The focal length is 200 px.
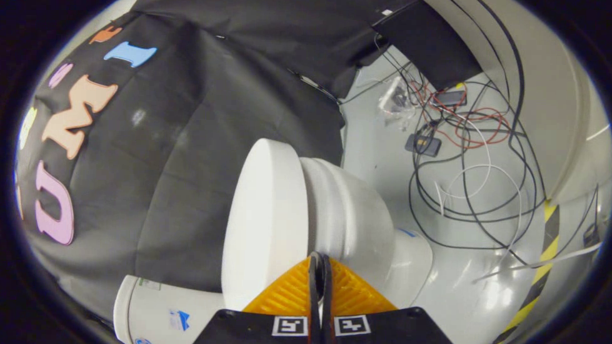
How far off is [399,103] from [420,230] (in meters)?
0.452

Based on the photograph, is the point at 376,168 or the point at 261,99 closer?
the point at 376,168

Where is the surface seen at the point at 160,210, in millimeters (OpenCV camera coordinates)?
(-459, 127, 512)

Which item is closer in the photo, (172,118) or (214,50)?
(172,118)

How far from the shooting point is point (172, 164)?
56.7cm

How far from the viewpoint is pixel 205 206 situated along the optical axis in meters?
0.607

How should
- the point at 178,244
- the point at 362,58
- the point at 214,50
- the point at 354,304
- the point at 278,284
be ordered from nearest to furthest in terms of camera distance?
1. the point at 354,304
2. the point at 278,284
3. the point at 178,244
4. the point at 214,50
5. the point at 362,58

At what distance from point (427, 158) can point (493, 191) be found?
0.694 ft

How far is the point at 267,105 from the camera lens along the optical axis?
0.800 m

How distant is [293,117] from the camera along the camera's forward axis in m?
0.839

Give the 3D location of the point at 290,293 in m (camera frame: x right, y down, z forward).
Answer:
(-0.010, 0.073, 0.089)

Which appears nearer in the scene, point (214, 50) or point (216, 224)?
point (216, 224)

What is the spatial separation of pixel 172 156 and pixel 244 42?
678 millimetres

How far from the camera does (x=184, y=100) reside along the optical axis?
0.619m

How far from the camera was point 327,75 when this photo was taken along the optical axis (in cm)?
92.9

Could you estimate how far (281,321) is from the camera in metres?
0.060

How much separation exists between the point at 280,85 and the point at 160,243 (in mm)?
861

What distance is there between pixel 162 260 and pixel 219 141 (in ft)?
1.664

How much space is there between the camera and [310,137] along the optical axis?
2.857 ft

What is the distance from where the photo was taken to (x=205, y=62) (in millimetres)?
683

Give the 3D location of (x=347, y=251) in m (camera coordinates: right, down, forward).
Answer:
(0.033, 0.073, 0.150)

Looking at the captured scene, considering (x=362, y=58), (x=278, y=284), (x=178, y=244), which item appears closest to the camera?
(x=278, y=284)

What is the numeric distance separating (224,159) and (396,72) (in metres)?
0.762
